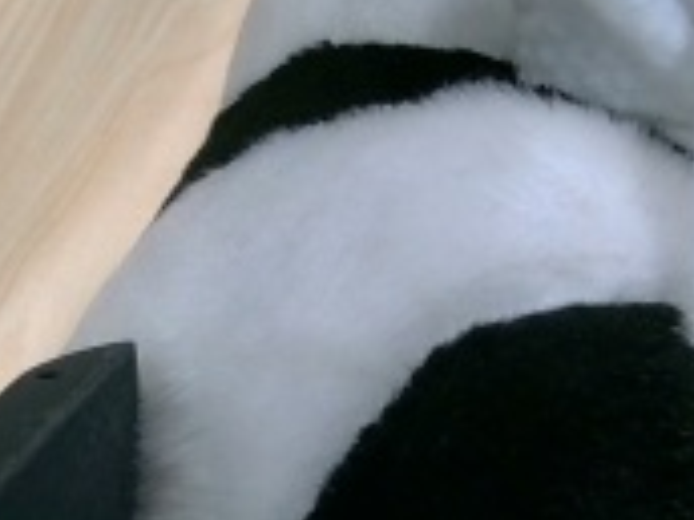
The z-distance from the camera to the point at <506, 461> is 8cm.
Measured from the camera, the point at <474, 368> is 9cm away.
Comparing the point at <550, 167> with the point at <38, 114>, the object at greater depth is the point at <38, 114>.
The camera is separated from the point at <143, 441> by 10cm.
